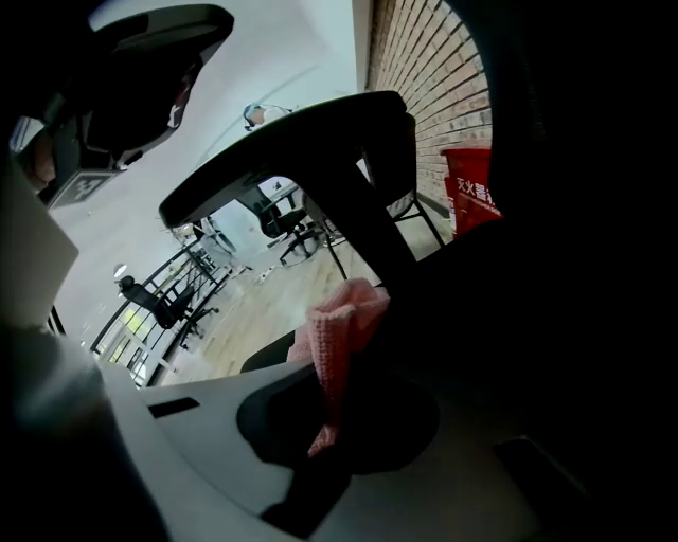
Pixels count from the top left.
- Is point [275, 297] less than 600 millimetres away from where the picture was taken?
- No
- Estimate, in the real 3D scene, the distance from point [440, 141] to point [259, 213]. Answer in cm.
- About 164.8 centimetres
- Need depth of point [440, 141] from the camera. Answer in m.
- About 0.679 metres
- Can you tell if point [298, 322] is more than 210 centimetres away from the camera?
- No
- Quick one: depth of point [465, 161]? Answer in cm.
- About 32.7 centimetres
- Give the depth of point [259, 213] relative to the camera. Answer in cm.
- About 150.4 centimetres
